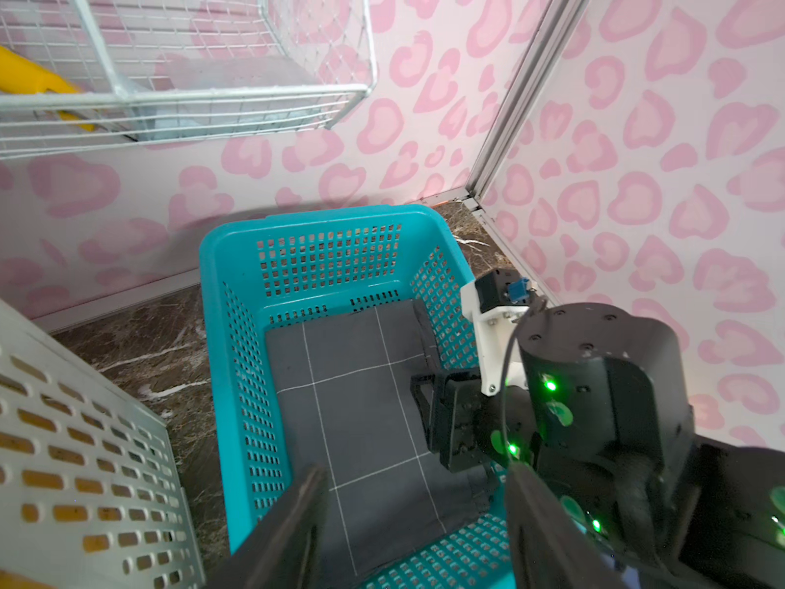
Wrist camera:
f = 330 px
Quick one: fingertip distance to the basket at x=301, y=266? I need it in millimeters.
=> About 333 mm
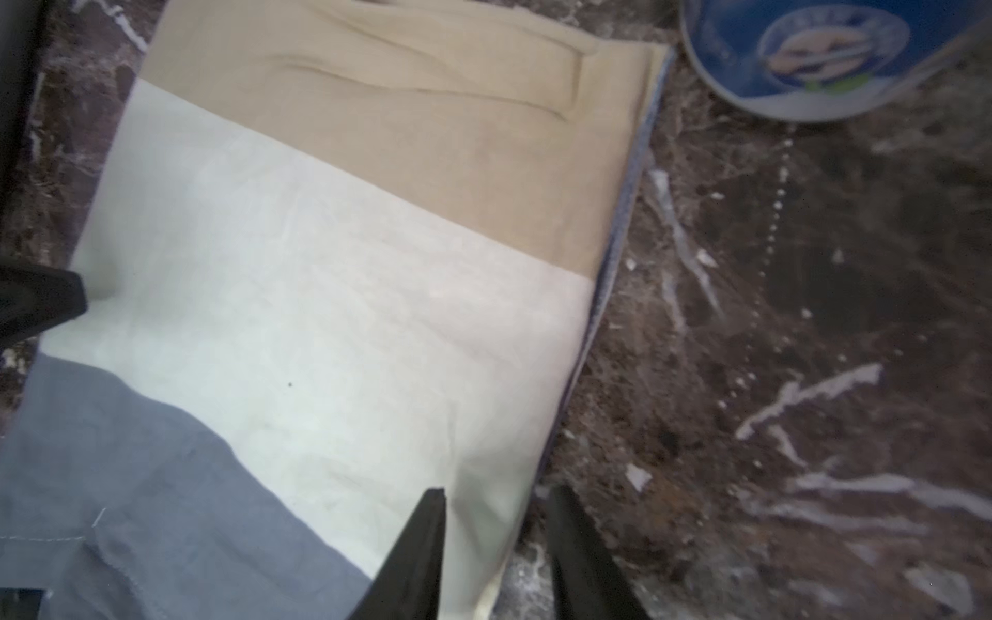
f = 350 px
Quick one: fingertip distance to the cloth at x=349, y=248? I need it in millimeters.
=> About 88 mm
